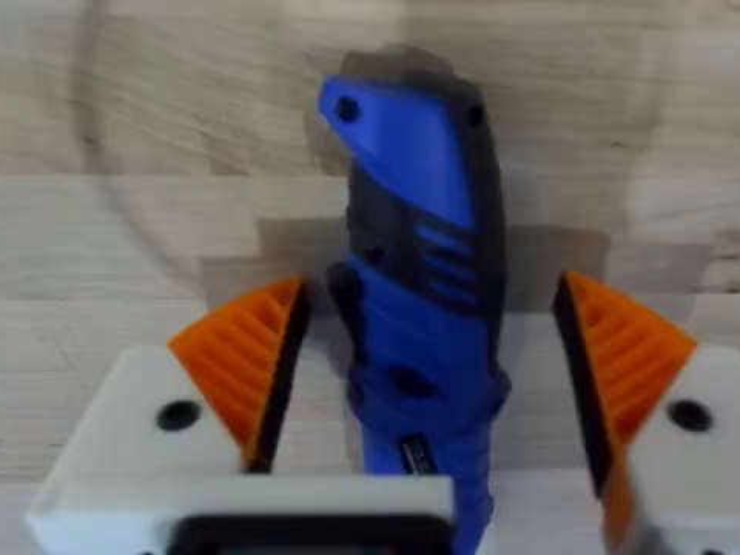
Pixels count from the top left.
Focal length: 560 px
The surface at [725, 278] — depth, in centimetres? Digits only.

19.9

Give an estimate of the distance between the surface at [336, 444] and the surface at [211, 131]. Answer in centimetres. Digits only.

13.6

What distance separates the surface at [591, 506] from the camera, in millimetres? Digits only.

259

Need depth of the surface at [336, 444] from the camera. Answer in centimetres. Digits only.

24.1

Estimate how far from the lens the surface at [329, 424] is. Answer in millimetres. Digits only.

236

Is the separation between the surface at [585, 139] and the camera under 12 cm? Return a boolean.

False

